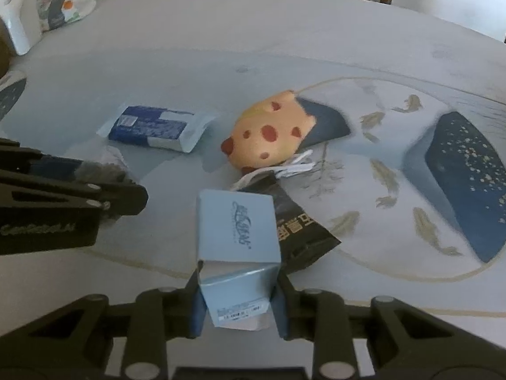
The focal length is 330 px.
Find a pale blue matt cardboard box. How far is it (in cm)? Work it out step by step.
Pixel: (237, 235)
Edges: (197, 258), (280, 257)
Size in pixels = sqrt((280 - 197)^2 + (258 - 257)^2) = 83 px
Actual size ≈ 2.8 cm
Distance from the camera = focal length * actual size / size in pixels = 330 * 2.8 / 83 = 11.1 cm
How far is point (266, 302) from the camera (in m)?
0.12
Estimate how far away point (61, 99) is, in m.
0.36
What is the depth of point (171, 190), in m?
0.26
